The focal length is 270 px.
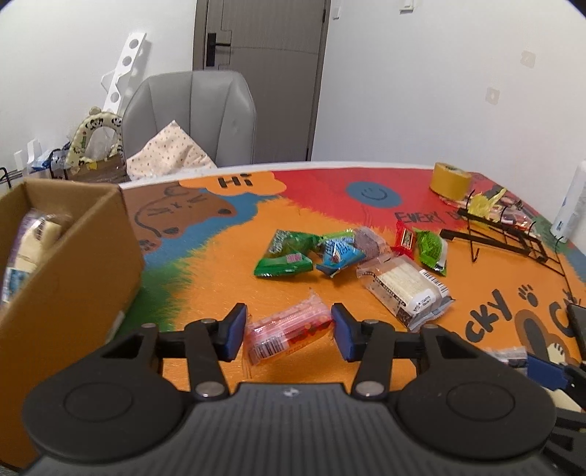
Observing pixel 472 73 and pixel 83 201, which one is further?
pixel 472 73

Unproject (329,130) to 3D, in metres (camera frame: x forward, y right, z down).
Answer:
(1.679, 0.251, -0.754)

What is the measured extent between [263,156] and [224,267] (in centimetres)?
177.3

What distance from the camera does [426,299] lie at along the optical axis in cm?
20.5

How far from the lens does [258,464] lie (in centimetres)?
3.7

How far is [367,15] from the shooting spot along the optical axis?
1028mm

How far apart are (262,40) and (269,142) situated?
2.423 feet

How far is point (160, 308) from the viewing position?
0.21 metres

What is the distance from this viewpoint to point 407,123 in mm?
1016

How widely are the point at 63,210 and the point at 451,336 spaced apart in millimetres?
284

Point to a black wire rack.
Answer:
(513, 234)

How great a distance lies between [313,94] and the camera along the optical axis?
5.646 ft

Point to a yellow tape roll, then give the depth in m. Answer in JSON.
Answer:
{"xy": [449, 180], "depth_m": 0.433}

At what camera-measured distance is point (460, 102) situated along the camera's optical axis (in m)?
0.73

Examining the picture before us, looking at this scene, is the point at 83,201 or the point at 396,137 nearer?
the point at 83,201

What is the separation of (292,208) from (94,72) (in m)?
1.75

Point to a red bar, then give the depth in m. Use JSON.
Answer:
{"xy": [405, 240], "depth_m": 0.292}

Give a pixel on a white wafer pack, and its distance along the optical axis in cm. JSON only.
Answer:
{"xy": [403, 287], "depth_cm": 21.6}

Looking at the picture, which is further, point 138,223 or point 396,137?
point 396,137

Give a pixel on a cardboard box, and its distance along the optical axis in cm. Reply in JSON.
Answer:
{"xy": [66, 256], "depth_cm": 11.7}

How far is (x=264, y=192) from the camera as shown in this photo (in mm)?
387

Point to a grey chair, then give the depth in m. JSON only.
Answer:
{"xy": [190, 113], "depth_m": 0.831}

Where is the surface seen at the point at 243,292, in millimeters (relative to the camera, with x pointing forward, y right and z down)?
(235, -42, 42)
